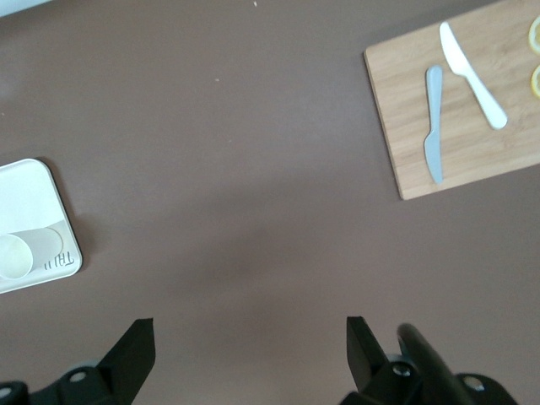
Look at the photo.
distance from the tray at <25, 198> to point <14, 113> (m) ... 0.15
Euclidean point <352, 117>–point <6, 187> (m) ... 0.62
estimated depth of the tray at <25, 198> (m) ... 0.58
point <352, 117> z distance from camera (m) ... 0.51
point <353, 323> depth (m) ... 0.14
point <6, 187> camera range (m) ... 0.58
